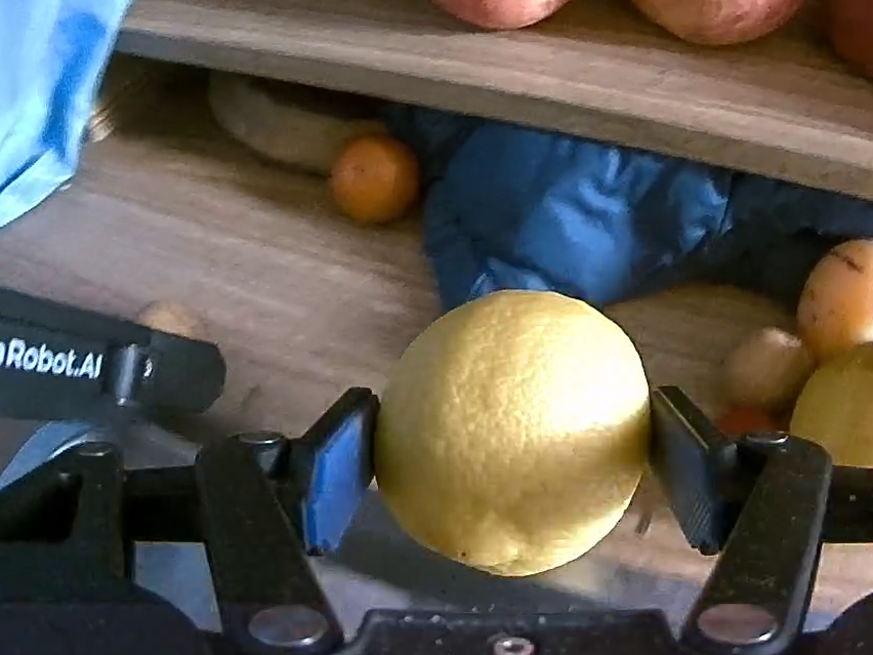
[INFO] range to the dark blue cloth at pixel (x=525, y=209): 0.24 m.
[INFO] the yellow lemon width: 0.05 m.
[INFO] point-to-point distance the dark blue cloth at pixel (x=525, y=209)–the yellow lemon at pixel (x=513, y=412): 0.13 m.
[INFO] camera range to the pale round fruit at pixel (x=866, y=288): 0.21 m.
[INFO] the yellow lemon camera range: 0.12 m.
